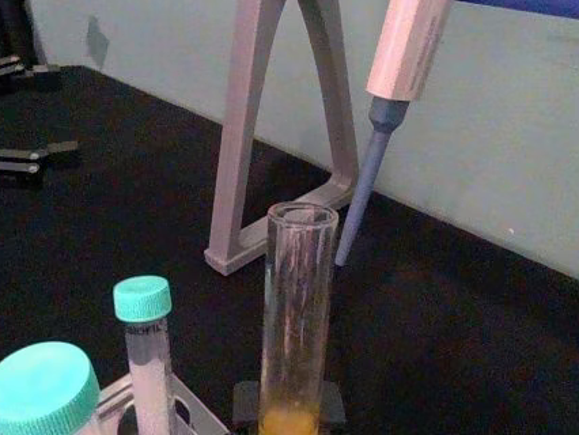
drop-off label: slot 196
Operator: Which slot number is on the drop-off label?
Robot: Slot 196
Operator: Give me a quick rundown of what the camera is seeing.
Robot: It's a lab-style setup on a black surface with a pale wall behind. An open clear tube with some yellow-orange contents stands in front, with teal-capped containers to its left. Behind it are a grey angled stand and a hanging pipette.
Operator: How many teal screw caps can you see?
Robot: There are two teal caps.
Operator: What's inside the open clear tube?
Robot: There's something yellow-orange at the bottom of the tube.
Operator: Compare the depth of the point at (460, 142) and the pipette near (408, 25). Which is farther?
Robot: the point at (460, 142)
Operator: Distance of the slim capped vial near (151, 363) relative to the pipette near (408, 25), in millimeters?
Robot: approximately 178 mm
